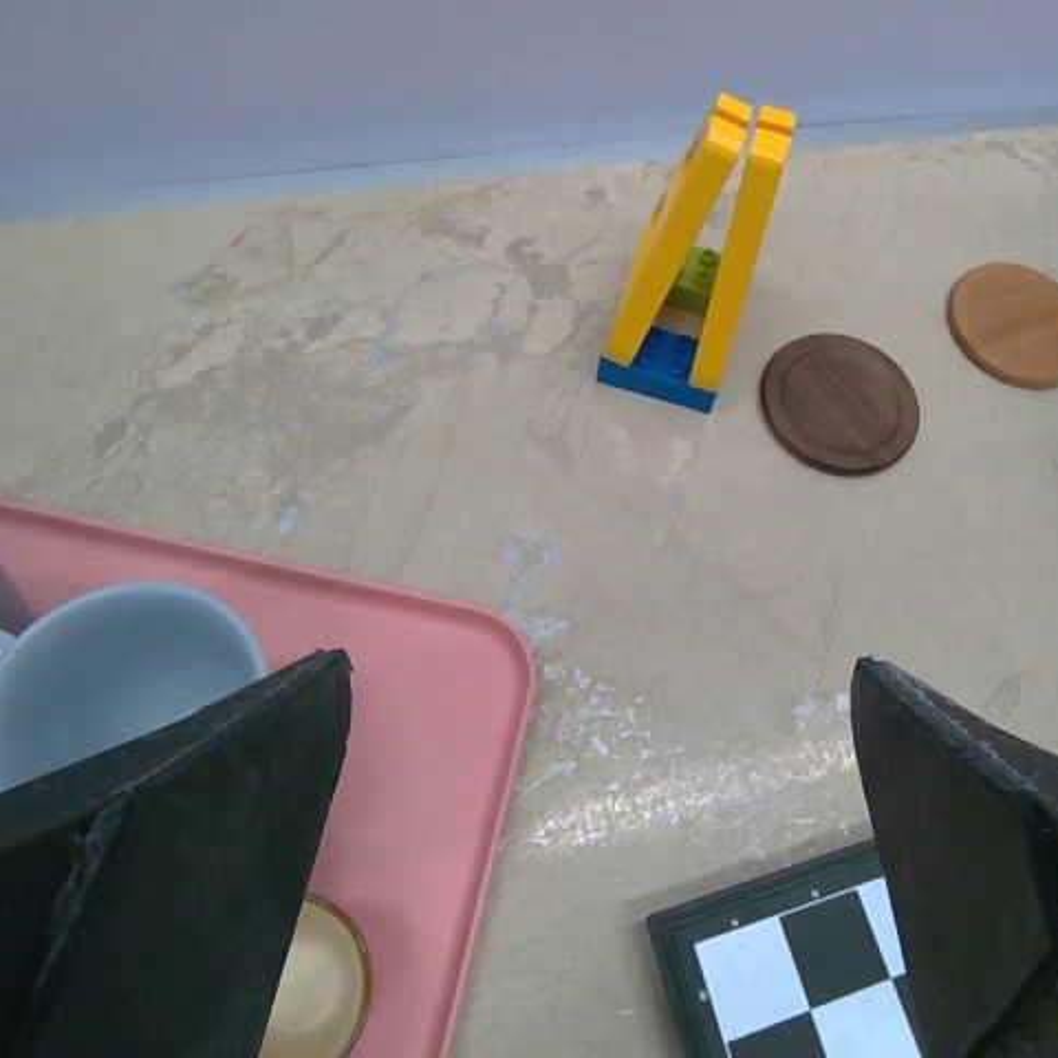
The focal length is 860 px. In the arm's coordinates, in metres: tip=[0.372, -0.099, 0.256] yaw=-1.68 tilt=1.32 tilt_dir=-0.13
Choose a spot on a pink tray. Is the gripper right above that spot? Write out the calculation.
Pink tray: at (446, 730)
Where the gripper would land: (559, 853)
Error right in the picture ≈ -0.052 m
Error up in the picture ≈ 0.050 m
Picture right, in the arm's axes = (cos(yaw), sin(yaw)) = (cos(-1.68), sin(-1.68)) = (-0.109, -0.994)
Picture up, in the arm's axes = (-sin(yaw), cos(yaw)) = (0.994, -0.109)
Move = error right × picture right + error up × picture up = -0.052 × (-0.109, -0.994) + 0.050 × (0.994, -0.109) = (0.055, 0.046) m
New position = tip + move = (0.372, -0.099) + (0.055, 0.046) = (0.427, -0.053) m
Length of the move = √(0.055² + 0.046²) = 0.072 m
Lined up (within 0.02 m)? 0.072 ≥ 0.02, so no
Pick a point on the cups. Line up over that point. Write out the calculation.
Cups: at (115, 673)
Where the gripper would land: (559, 853)
Error right in the picture ≈ -0.163 m
Error up in the picture ≈ 0.049 m
Picture right, in the arm's axes = (cos(yaw), sin(yaw)) = (cos(-1.68), sin(-1.68)) = (-0.109, -0.994)
Picture up, in the arm's axes = (-sin(yaw), cos(yaw)) = (0.994, -0.109)
Move = error right × picture right + error up × picture up = -0.163 × (-0.109, -0.994) + 0.049 × (0.994, -0.109) = (0.066, 0.157) m
New position = tip + move = (0.372, -0.099) + (0.066, 0.157) = (0.438, 0.058) m
Length of the move = √(0.066² + 0.157²) = 0.170 m
Lined up before the move (within 0.02 m)? 0.170 ≥ 0.02, so no
